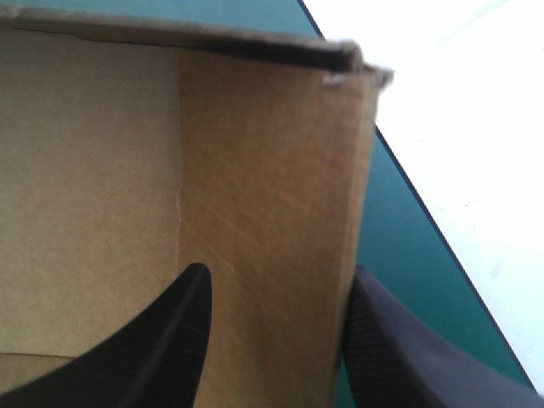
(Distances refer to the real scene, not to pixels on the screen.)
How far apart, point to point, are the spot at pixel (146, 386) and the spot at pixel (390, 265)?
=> 190 millimetres
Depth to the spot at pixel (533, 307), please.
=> 332 millimetres
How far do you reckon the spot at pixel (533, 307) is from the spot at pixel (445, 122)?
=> 161 millimetres
